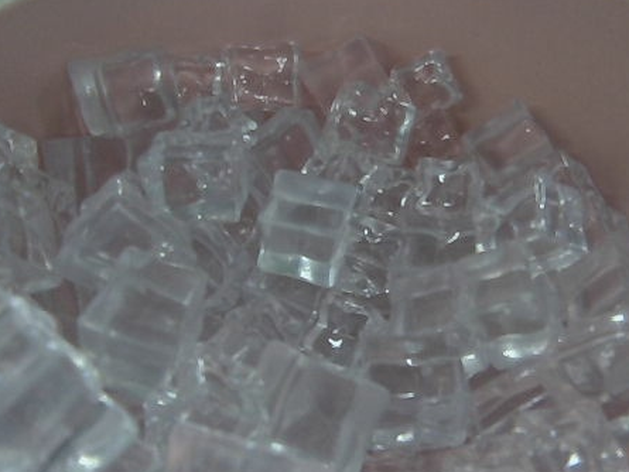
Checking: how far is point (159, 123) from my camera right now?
19.8 cm.

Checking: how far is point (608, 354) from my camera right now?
14.6 cm.

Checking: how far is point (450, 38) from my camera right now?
21.4 cm.

